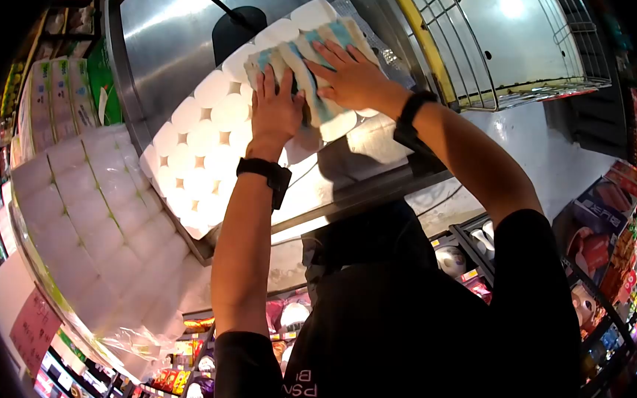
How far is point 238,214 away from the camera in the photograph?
0.907 feet

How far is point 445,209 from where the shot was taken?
130.6 cm

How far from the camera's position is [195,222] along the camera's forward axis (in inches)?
20.43

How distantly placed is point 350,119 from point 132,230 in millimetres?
597

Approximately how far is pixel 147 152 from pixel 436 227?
155.6 cm

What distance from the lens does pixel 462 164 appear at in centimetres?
23.2

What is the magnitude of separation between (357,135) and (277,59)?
0.268 m

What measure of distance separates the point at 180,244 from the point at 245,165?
46.6 cm

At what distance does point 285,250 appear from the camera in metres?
1.542

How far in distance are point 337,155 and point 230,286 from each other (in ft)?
1.402

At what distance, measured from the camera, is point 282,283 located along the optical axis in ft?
5.174

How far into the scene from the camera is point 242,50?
0.367 m

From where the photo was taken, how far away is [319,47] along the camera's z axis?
0.349 m

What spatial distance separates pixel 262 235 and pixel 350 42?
14.49 inches

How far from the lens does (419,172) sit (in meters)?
0.545

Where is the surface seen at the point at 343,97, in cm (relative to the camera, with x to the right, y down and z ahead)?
(4.0, -16.5, 34.4)

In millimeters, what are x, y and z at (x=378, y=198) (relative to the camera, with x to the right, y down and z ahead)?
(149, -3, 557)

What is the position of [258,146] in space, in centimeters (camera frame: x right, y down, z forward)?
(-8.7, -7.6, 31.8)
